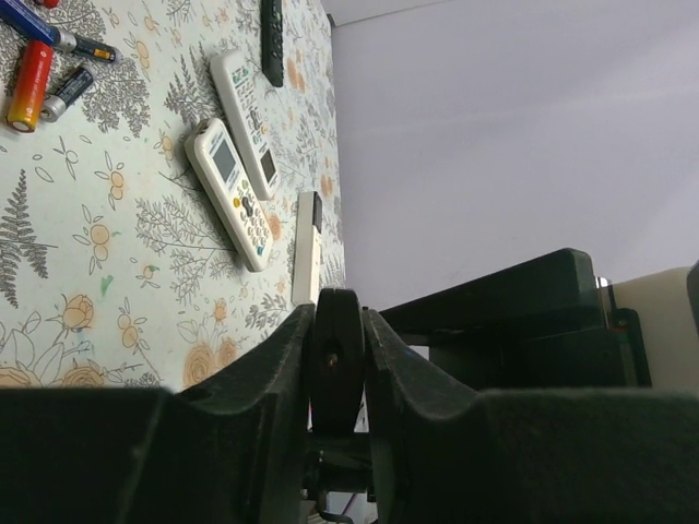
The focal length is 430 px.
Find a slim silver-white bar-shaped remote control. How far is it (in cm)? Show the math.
Location: (307, 257)
Edges: (294, 248), (320, 249)
Apparent size = √((320 − 294)² + (249 − 248)²) = 26 px
Actual size ≈ 3.3 cm
Distance from the camera = focal length × actual size ÷ apparent size = 430 × 3.3 ÷ 26 = 54.6 cm
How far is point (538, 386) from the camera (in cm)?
15.9
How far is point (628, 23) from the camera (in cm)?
75.5
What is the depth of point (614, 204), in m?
0.74
